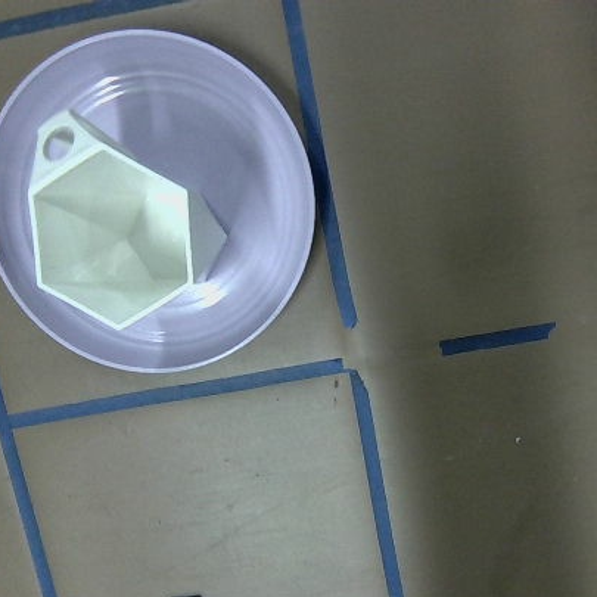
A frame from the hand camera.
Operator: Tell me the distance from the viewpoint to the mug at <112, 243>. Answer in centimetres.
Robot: 40.8 centimetres.
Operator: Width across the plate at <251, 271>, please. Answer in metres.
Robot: 0.201 metres.
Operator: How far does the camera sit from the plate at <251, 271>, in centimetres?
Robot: 42.9 centimetres.
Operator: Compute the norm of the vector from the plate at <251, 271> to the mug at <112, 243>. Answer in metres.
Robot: 0.083 metres.
